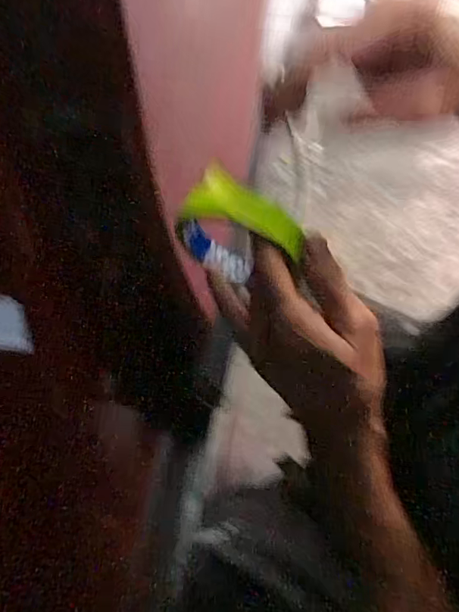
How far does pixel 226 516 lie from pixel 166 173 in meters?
0.465

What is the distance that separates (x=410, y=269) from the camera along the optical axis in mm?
1075

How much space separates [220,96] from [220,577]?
1.964 feet

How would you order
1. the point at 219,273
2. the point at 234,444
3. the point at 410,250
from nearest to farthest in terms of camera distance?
the point at 219,273 < the point at 234,444 < the point at 410,250

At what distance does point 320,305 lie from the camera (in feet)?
0.867

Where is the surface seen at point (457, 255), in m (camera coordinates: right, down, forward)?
(0.535, -0.118, 1.069)

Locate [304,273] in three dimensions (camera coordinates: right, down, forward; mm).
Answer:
(44, -19, 268)

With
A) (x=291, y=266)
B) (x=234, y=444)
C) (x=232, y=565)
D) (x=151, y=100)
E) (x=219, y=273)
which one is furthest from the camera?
(x=234, y=444)

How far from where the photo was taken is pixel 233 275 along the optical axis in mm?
334

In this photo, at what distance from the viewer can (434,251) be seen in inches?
42.62

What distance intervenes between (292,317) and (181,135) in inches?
18.35

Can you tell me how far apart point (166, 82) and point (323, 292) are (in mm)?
445

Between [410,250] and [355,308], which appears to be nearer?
[355,308]

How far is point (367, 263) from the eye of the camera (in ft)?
3.606

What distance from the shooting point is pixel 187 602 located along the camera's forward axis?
0.472 meters

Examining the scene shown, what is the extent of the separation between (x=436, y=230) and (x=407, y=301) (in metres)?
0.210

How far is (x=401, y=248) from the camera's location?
42.88 inches

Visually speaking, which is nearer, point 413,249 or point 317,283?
point 317,283

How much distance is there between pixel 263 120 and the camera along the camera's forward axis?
64.1cm

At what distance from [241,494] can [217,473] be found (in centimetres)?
23.4

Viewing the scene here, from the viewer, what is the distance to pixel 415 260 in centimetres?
108.1

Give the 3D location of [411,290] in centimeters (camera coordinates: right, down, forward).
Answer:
(41.1, -3.5, 103.1)

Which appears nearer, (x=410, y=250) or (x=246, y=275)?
(x=246, y=275)
